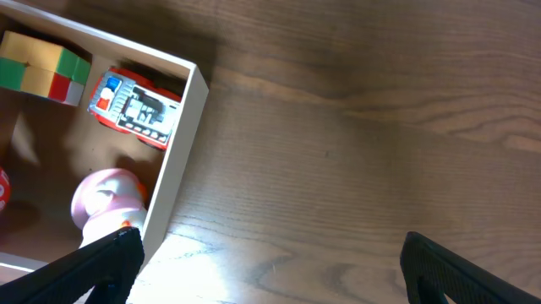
1. tell me up or down in the wrist image to point at the multicoloured plastic cube at pixel column 44, row 71
Reply in plain English.
Up, toward the multicoloured plastic cube at pixel column 44, row 71.
2. gripper pushed 25 cm where it points... still short of the multicoloured plastic cube at pixel column 44, row 71? Answer yes or no.
no
3. For the next grasp on the multicoloured plastic cube at pixel column 44, row 71, shift left or shift right? Reply in plain English.
Left for the multicoloured plastic cube at pixel column 44, row 71.
